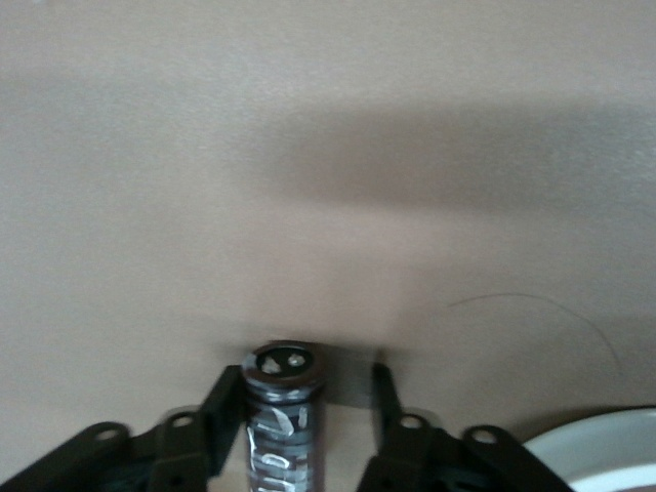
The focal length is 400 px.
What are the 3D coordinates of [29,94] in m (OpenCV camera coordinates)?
(-0.111, -0.057, 0.144)

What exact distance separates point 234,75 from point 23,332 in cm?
14.7

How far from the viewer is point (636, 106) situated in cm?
11.8

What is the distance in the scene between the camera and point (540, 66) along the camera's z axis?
0.391ft

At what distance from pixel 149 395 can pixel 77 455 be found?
0.078 m

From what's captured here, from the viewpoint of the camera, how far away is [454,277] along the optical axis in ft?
0.460

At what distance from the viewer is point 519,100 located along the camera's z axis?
0.402 ft

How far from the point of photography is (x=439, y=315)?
145mm

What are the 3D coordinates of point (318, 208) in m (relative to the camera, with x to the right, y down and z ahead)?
(-0.005, -0.015, 0.141)

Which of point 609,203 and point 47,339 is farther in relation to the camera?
point 47,339

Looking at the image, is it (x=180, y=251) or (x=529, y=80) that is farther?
(x=180, y=251)

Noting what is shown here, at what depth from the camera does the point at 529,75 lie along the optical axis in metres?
0.120

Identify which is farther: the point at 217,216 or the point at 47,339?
the point at 47,339

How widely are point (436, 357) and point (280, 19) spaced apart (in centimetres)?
12.9

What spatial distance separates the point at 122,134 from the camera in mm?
144

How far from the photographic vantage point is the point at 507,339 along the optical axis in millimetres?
144

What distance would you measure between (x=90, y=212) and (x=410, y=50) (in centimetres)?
13.1
